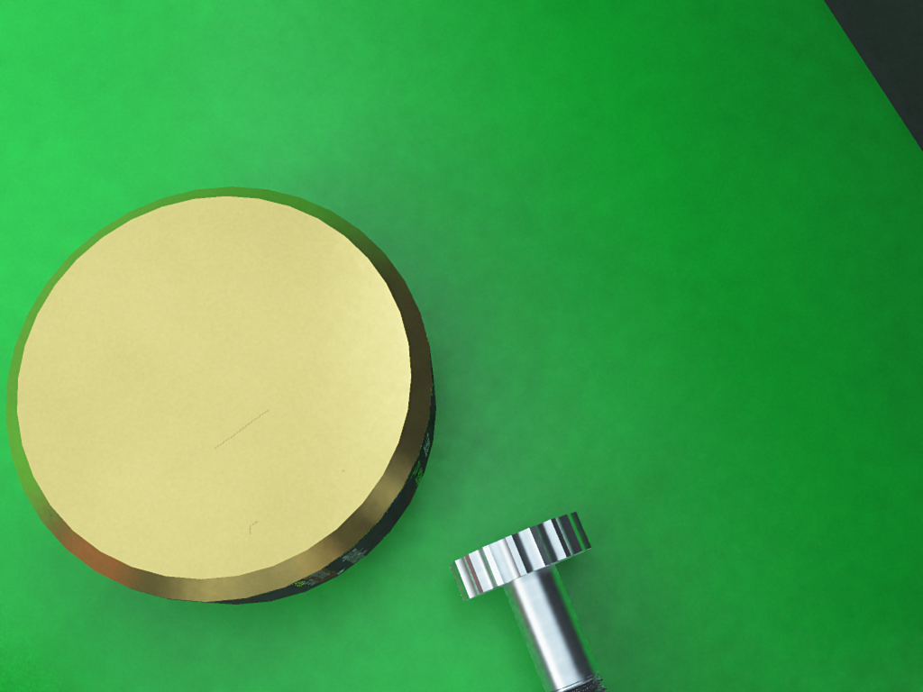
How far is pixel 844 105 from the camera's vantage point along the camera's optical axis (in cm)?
24.8

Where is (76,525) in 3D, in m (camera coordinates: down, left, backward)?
(0.034, 0.072, -0.185)

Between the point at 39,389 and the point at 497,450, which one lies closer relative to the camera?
the point at 39,389

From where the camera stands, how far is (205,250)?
7.88 inches

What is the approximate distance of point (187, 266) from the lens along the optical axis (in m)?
0.199

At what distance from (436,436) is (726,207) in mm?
90

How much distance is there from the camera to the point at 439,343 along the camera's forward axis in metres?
0.231

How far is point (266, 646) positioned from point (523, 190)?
0.398ft

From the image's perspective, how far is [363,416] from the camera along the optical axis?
0.191 metres

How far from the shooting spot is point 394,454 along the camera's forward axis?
189 millimetres

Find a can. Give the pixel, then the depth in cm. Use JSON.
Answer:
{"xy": [223, 397], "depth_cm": 19.2}

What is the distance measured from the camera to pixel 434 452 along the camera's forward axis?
224 mm

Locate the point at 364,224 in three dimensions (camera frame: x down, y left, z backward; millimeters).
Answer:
(-29, 24, -239)

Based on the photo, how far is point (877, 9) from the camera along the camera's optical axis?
0.749 ft

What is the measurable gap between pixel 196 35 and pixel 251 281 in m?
0.090

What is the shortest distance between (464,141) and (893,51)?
103mm

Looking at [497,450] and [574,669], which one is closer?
[574,669]

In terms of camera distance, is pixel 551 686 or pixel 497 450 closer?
pixel 551 686
